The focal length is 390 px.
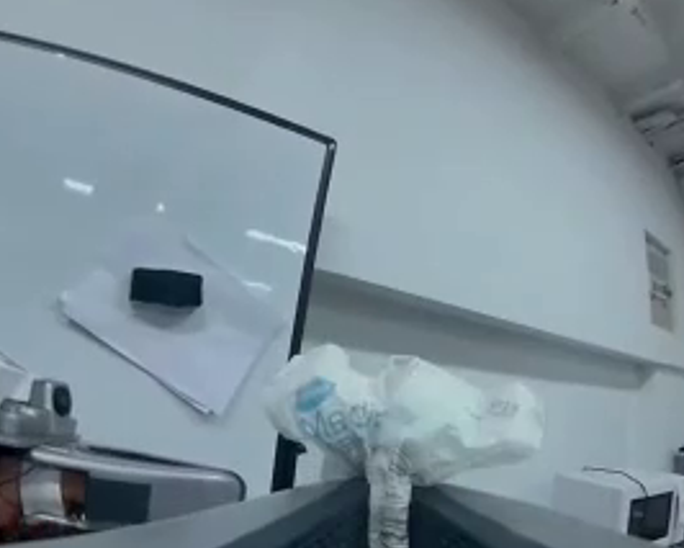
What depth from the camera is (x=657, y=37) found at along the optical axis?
1.438 metres

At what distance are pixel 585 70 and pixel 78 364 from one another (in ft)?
8.478

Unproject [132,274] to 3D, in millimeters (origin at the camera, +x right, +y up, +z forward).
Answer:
(-333, 3, 596)

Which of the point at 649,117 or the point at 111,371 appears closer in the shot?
the point at 111,371

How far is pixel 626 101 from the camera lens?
1950 mm

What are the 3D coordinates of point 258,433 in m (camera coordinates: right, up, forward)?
(-0.150, -0.273, 0.643)

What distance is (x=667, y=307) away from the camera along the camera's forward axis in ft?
5.746

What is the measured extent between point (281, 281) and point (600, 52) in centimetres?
221.2

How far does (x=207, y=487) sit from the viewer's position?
17.9 centimetres

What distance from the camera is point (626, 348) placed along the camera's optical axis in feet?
4.750

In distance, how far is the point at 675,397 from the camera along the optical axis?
187.9 centimetres

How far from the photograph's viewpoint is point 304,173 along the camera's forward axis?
789 millimetres

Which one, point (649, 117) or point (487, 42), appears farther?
point (649, 117)

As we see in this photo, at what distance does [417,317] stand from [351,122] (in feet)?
2.007

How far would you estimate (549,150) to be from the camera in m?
1.475

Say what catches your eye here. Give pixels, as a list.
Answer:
- packet (405, 402)

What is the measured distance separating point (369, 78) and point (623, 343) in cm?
151.0

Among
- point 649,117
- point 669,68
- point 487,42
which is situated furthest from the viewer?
point 649,117
